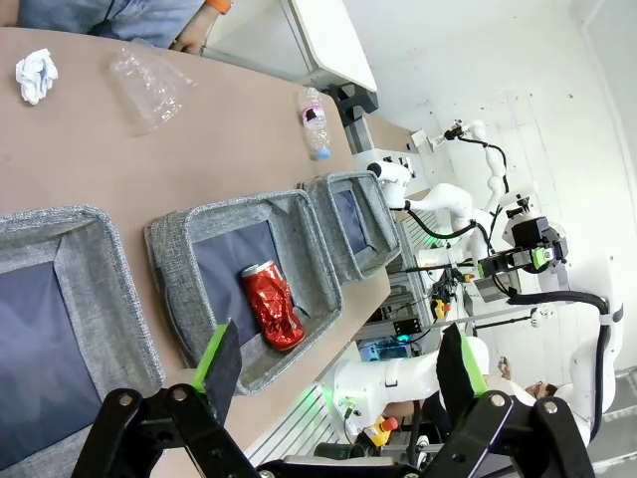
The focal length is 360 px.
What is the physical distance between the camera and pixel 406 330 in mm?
2056

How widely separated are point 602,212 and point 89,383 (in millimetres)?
3934

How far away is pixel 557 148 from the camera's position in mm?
2880

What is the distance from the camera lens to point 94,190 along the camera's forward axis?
342 millimetres

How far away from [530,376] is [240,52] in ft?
13.448

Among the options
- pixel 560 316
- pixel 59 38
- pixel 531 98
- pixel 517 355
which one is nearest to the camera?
pixel 59 38

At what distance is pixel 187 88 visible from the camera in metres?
0.499

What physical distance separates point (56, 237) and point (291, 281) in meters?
0.395

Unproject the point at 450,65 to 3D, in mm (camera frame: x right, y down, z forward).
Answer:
(1237, -1750, 3098)

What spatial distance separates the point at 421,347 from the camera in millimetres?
2341

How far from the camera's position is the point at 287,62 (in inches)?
52.63

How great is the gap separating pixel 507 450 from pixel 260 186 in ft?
1.880

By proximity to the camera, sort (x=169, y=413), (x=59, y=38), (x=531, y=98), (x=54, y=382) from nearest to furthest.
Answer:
(x=169, y=413) < (x=54, y=382) < (x=59, y=38) < (x=531, y=98)

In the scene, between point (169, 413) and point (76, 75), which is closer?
point (169, 413)

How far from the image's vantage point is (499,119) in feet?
10.028

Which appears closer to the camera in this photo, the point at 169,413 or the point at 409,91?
the point at 169,413

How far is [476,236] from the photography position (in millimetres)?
1682

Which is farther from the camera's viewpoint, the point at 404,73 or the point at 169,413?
the point at 404,73

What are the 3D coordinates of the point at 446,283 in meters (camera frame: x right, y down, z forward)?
(0.764, 0.245, 2.165)

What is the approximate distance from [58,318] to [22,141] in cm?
18.5

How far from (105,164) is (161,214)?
97 millimetres

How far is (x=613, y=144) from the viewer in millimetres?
2597

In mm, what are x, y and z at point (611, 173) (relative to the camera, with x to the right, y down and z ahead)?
(2801, -684, 2677)
